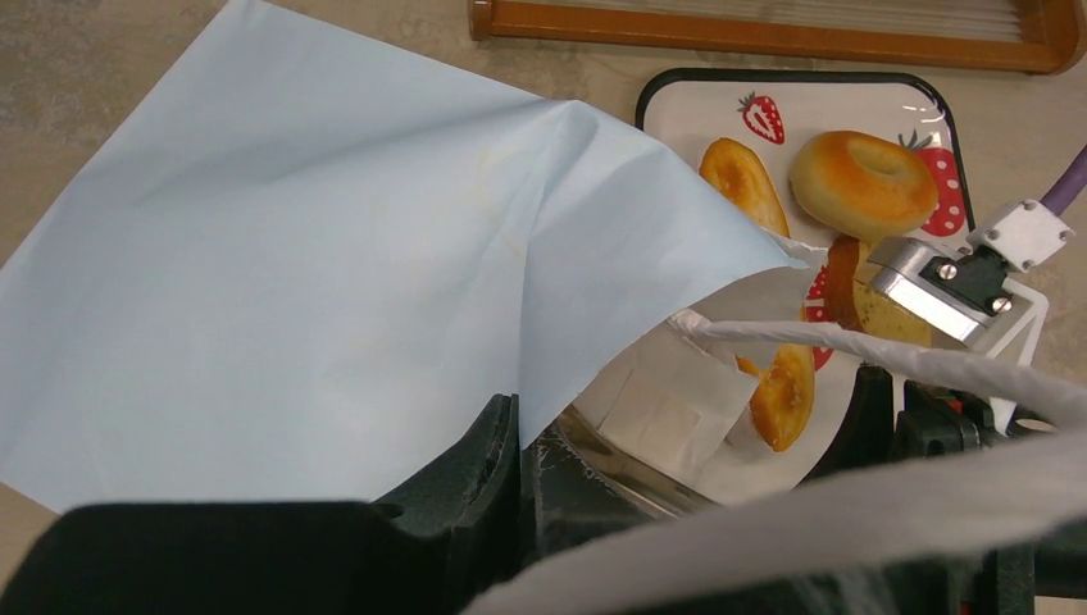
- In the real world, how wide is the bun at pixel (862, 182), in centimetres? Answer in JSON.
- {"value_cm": 9.6}
